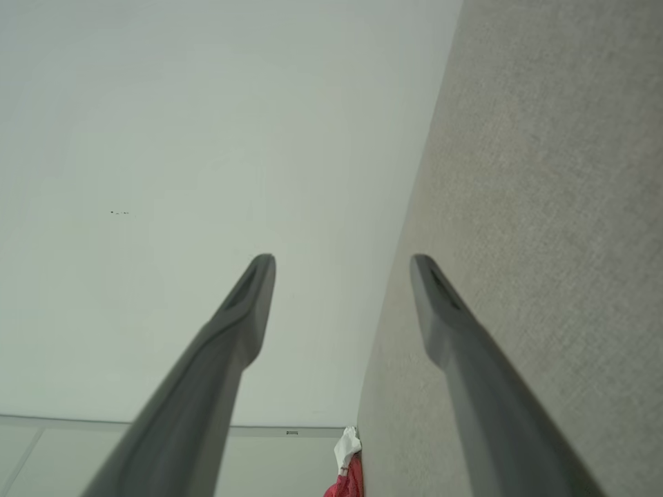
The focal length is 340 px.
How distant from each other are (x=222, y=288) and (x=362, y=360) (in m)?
0.429

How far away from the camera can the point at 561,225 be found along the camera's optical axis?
165 mm

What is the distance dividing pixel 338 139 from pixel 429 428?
1.488 feet

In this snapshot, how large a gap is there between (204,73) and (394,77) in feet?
0.973

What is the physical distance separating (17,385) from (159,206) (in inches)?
35.74

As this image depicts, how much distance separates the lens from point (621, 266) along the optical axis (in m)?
0.132

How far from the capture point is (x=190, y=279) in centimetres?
76.6

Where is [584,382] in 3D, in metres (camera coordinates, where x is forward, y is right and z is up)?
(0.147, 0.115, -0.061)

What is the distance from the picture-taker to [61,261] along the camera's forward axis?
2.402ft

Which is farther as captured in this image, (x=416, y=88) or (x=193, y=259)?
(x=193, y=259)

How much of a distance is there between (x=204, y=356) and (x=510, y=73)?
0.808ft

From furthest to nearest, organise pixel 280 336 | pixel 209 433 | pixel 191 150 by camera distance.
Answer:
pixel 280 336 > pixel 191 150 > pixel 209 433

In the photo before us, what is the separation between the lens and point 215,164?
0.608 m

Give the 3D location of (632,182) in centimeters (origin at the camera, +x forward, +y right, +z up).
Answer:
(12.9, 12.1, 2.7)

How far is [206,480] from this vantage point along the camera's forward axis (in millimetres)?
62

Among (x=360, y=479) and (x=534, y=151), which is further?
(x=360, y=479)

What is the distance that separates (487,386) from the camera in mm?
64

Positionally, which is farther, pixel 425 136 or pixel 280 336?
pixel 280 336

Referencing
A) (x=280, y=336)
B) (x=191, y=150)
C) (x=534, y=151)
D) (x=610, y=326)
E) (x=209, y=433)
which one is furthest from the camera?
(x=280, y=336)

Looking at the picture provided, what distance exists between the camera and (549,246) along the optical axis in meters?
0.171

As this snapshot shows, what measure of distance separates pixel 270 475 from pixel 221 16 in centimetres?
117.2

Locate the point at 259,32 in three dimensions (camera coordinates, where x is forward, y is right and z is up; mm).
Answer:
(487, -107, 318)

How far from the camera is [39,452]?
34.62 inches
